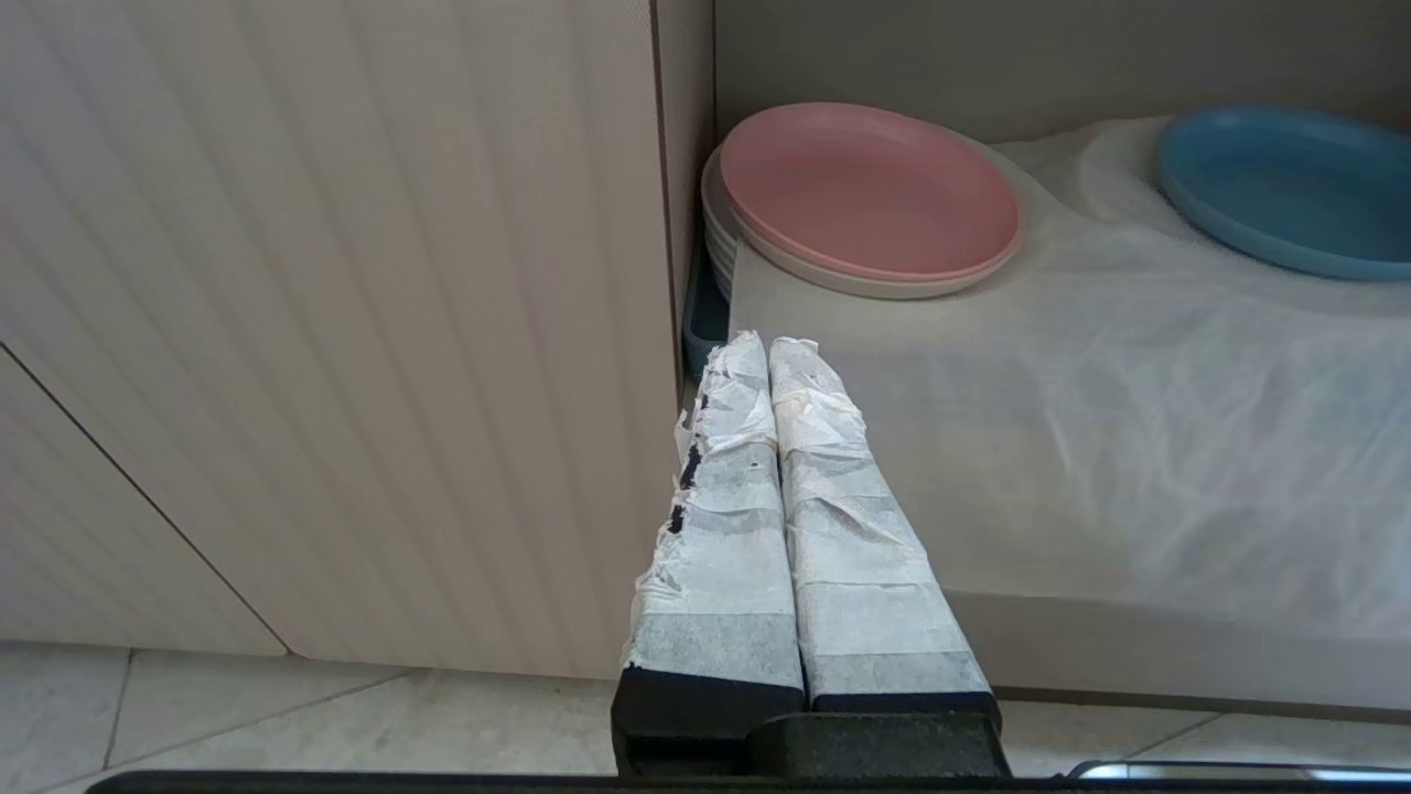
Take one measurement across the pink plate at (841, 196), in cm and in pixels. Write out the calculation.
Real size ≈ 20.0 cm
Endpoints: (715, 169), (1020, 235)
Size in pixels = √((1020 − 715)² + (235 − 169)²) = 312 px
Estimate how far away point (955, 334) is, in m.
0.431
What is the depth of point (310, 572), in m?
0.608
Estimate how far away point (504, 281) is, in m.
0.373
